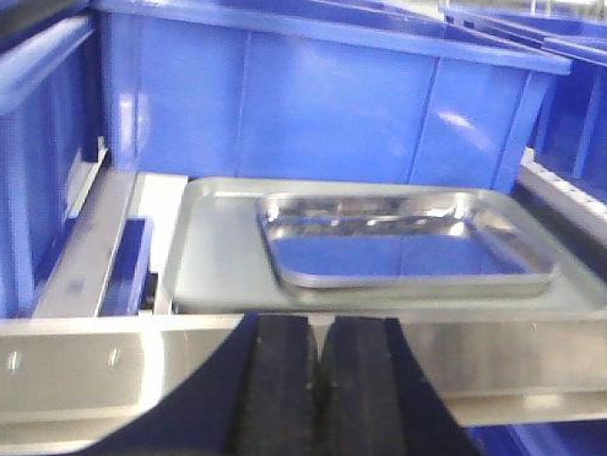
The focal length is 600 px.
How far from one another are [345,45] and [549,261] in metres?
0.272

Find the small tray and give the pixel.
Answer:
[410,243]

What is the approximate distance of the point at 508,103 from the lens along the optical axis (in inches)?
25.76

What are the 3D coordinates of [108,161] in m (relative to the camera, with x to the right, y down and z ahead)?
(-0.194, -0.067, 0.607)

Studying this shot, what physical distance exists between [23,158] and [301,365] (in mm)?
313

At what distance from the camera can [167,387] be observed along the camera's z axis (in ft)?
1.271

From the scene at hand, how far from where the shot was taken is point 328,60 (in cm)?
58.3

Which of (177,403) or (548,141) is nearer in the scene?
(177,403)

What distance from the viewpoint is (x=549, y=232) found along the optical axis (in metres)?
0.624

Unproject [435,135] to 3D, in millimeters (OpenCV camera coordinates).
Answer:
(142, -100, 650)

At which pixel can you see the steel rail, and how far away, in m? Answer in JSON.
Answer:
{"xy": [77, 370], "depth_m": 0.369}

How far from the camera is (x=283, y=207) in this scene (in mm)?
568

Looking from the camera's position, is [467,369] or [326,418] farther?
[467,369]

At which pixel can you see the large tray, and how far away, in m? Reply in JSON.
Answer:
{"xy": [217, 248], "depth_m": 0.495}

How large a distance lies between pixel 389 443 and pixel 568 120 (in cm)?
78.0

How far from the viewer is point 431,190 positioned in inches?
25.55

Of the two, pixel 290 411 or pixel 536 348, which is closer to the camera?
pixel 290 411

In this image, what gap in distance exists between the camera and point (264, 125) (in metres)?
0.606

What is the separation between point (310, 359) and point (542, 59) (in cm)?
61.9

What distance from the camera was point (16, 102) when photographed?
0.309m
